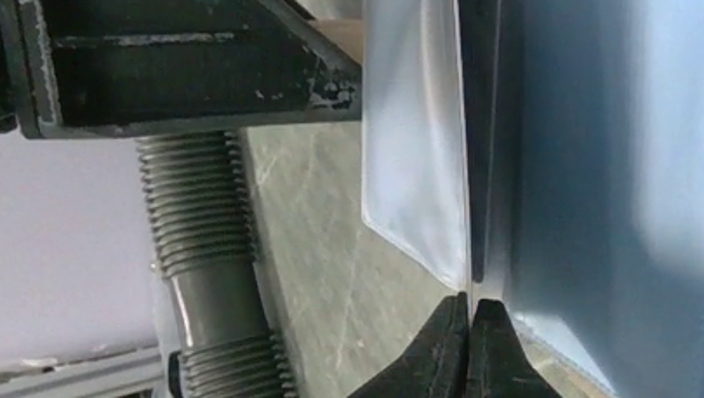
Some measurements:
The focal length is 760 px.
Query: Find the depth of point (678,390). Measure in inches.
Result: 4.7 in
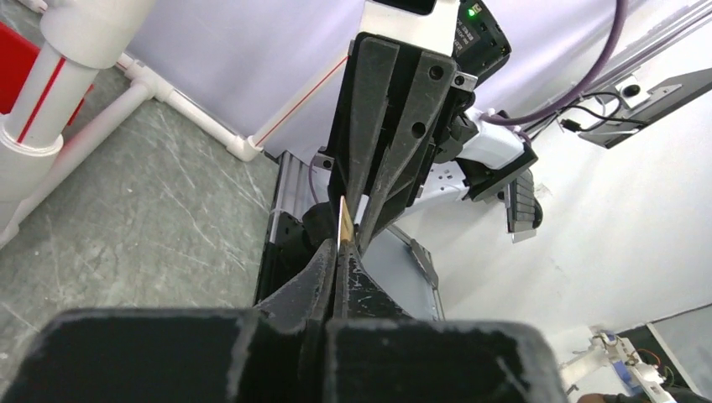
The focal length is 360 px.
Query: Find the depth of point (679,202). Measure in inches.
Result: 48.2 in
